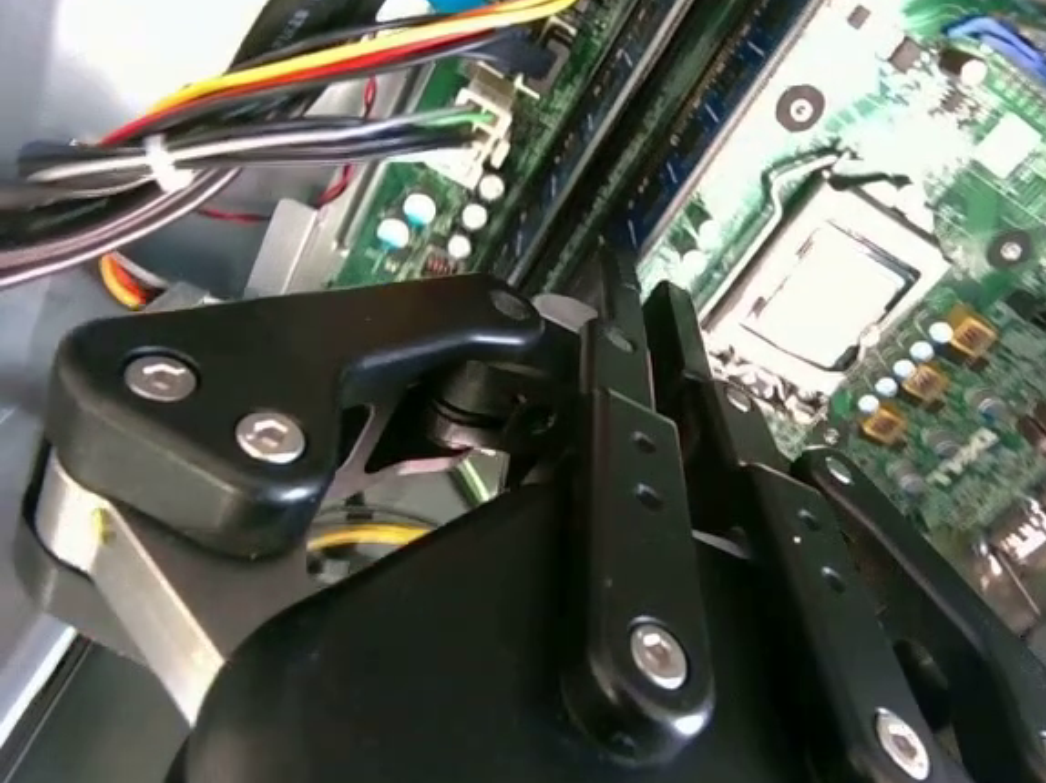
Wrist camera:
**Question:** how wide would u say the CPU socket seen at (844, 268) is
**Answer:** 5.5 cm

